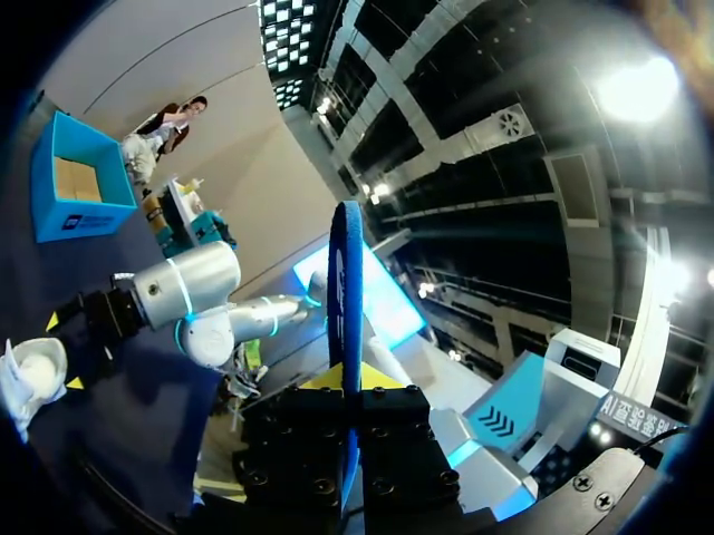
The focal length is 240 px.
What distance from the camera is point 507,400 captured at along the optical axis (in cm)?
149.3

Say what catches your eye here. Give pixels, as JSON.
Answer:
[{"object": "insole", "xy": [347, 279]}]

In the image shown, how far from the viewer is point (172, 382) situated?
18.23 inches

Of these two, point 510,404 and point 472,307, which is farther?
point 472,307

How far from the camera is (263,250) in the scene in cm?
214.4

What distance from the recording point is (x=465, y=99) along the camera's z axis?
306.2 centimetres

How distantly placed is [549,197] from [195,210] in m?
5.04

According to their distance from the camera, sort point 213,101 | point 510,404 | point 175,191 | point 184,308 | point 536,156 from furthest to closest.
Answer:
point 536,156 > point 213,101 > point 510,404 > point 175,191 > point 184,308

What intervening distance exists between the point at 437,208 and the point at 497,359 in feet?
16.30

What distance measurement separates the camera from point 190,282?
0.959 feet

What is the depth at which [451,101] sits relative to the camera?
333.9cm

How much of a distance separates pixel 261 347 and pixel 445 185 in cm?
501.6

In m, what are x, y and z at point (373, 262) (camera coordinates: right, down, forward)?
(0.145, -0.084, 1.910)

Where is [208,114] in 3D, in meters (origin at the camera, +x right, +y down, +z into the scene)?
(-1.473, -1.589, 1.615)

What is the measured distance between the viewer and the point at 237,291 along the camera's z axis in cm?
208.4

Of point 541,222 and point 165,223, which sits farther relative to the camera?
point 541,222

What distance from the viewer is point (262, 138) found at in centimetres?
214.6

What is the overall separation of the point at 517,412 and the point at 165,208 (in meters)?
3.24
